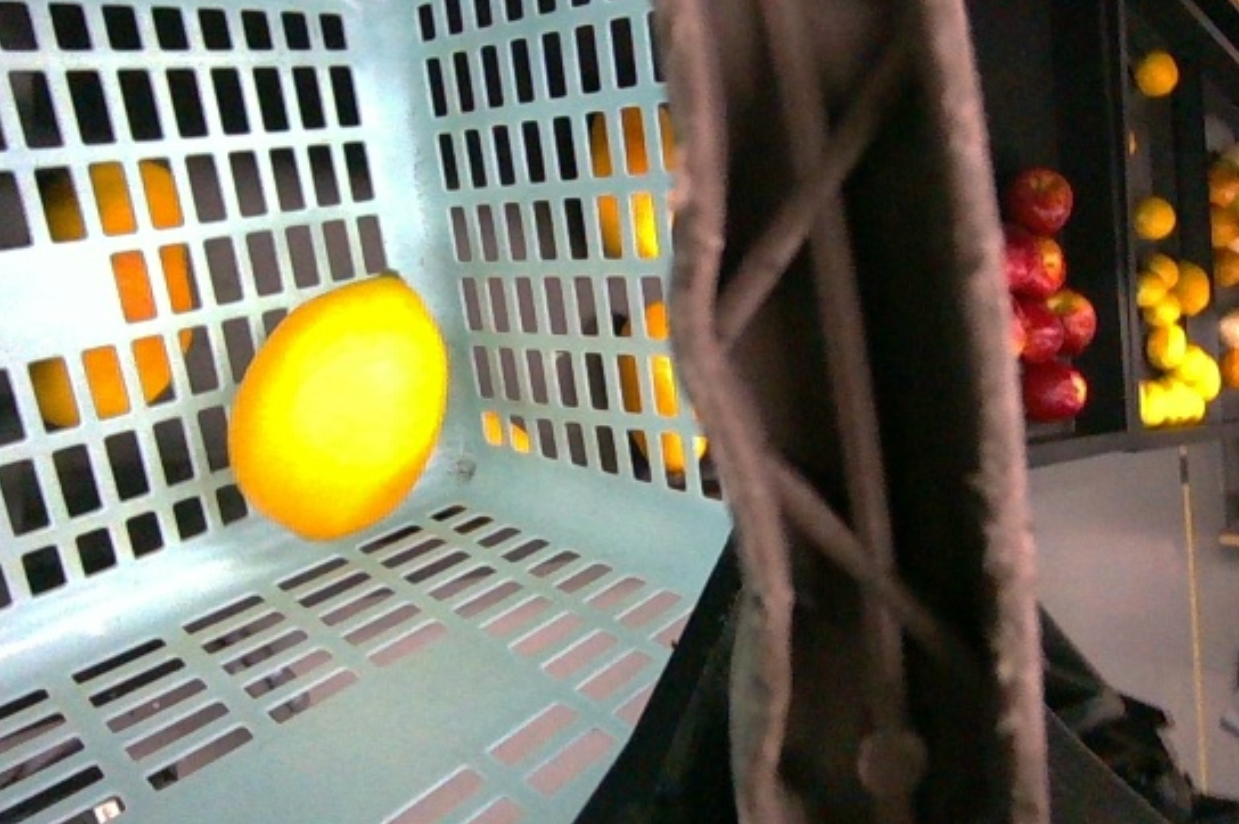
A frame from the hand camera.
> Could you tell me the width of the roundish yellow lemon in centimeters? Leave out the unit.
7
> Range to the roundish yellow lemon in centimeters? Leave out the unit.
28
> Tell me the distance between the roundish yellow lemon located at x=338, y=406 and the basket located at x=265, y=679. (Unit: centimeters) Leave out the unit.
8
